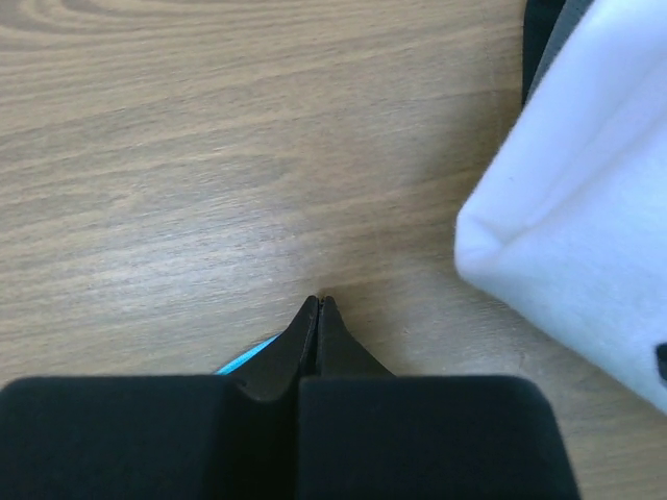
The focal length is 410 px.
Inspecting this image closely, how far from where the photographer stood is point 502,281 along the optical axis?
0.06 metres

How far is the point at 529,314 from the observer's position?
6.5cm

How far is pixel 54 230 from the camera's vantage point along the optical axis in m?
0.16

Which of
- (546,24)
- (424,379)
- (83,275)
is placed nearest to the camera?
(424,379)

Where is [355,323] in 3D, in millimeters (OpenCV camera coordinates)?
(7, 27, 153)

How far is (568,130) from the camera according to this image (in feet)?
0.23

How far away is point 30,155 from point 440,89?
15.5cm

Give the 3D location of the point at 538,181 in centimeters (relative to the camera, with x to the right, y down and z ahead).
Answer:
(3.6, -1.2, 7.2)

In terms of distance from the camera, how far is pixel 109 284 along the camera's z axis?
0.517 feet

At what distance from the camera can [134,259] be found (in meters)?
0.16

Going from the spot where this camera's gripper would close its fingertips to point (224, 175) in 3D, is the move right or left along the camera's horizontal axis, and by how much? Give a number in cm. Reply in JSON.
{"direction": "left", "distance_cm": 3.5}

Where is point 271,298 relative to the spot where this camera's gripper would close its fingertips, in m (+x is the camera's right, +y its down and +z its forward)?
(-0.018, -0.002, 0.005)

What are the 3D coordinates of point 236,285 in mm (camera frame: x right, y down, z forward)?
(-38, 13, 154)

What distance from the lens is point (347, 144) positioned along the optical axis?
0.483 ft

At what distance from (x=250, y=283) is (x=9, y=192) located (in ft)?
0.33

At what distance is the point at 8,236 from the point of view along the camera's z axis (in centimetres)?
15.8

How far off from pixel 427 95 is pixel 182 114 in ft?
0.29

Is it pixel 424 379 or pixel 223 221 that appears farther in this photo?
pixel 223 221

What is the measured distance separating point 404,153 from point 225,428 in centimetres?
12.4

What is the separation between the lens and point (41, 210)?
6.16 inches

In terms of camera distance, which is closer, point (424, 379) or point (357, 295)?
point (424, 379)

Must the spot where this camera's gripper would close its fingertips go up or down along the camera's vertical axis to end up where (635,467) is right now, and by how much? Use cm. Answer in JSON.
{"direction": "down", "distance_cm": 6.1}

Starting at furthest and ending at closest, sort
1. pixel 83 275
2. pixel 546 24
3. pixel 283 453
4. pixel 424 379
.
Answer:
pixel 83 275, pixel 546 24, pixel 283 453, pixel 424 379

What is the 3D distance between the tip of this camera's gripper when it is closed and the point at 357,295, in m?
0.01

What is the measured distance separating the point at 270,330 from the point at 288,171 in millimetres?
60

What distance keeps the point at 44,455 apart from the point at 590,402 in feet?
0.56
